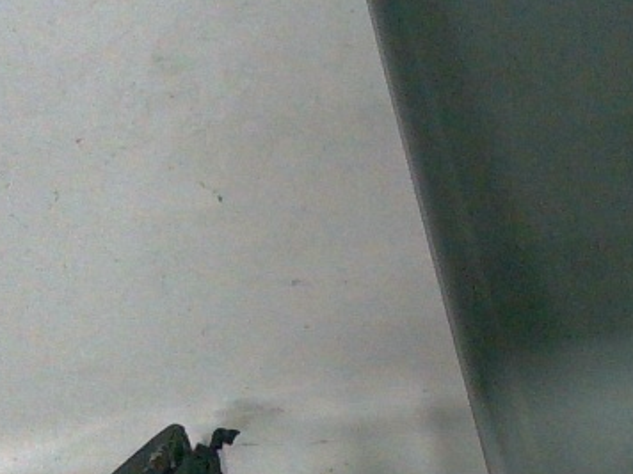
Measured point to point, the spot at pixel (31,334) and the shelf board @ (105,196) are 2.9 cm apart.
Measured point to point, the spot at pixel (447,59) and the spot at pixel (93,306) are 8.0 cm apart.
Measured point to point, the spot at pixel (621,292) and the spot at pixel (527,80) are 4.8 cm apart.
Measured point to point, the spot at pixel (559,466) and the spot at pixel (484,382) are 1.6 cm apart.
